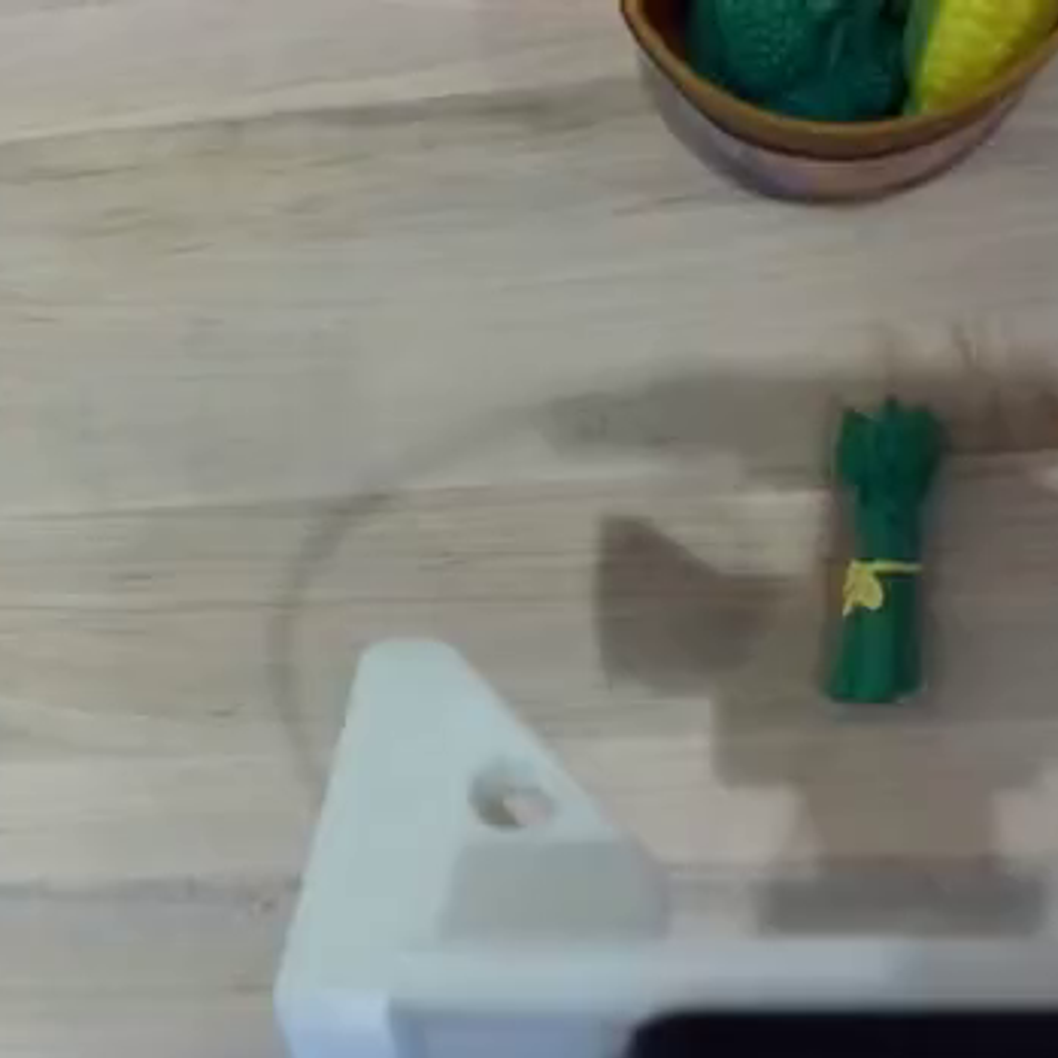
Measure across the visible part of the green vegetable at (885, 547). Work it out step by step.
Actual size ≈ 10.6 cm
Edge pixels: (881, 702), (889, 396)
Size in pixels = √((889 - 881)² + (702 - 396)²) = 306 px
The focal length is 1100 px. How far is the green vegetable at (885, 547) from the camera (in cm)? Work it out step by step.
Distance = focal length × actual size / size in pixels = 1100 × 10.6 / 306 = 38.1 cm
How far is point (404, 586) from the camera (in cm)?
40.2
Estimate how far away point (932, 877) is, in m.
0.377
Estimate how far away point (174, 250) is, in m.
0.419
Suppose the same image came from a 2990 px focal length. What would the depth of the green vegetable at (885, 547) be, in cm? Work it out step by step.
Distance = focal length × actual size / size in pixels = 2990 × 10.6 / 306 = 103.6 cm
